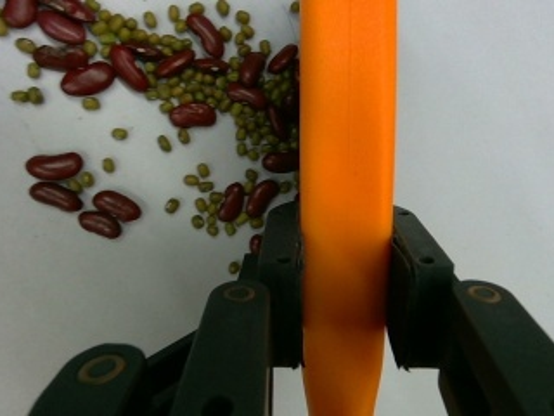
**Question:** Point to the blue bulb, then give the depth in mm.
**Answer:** No blue bulb in view, so I can't say.

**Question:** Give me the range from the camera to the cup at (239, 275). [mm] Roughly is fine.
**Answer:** I can't tell, because I don't see any cup.

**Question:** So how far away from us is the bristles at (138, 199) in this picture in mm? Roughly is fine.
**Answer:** I can't see the bristles here.

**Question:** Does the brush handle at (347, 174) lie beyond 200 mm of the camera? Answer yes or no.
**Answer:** no

